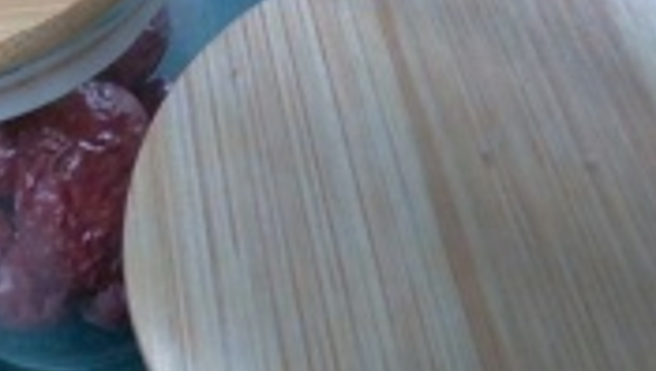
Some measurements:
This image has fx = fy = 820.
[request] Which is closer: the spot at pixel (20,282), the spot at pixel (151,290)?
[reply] spot at pixel (151,290)
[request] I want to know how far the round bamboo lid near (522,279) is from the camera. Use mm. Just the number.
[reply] 71
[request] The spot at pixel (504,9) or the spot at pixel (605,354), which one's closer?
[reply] spot at pixel (605,354)
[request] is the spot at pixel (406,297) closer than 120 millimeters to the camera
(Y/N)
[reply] Y
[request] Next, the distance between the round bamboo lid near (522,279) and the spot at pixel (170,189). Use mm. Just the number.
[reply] 32
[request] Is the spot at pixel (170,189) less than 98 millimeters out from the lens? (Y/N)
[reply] Y
